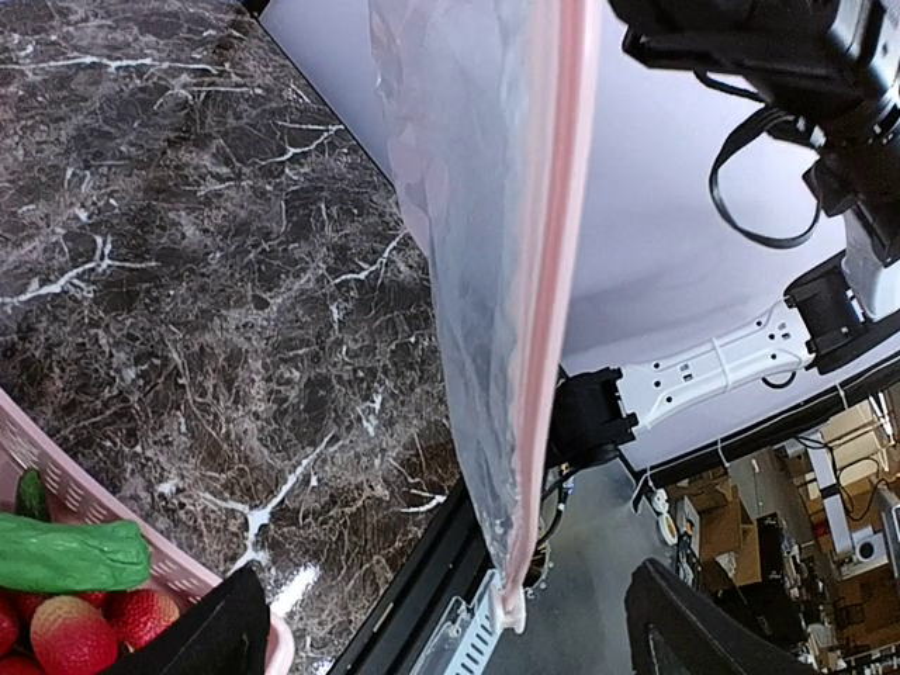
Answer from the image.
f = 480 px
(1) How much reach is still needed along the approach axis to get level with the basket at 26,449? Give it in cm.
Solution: 7 cm in the pointing direction.
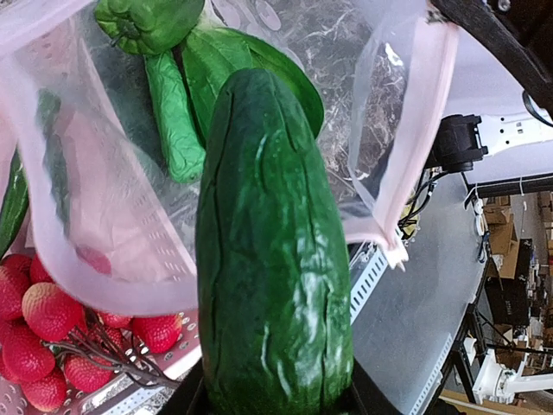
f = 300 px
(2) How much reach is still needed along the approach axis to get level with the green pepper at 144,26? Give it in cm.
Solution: 15 cm in the pointing direction.
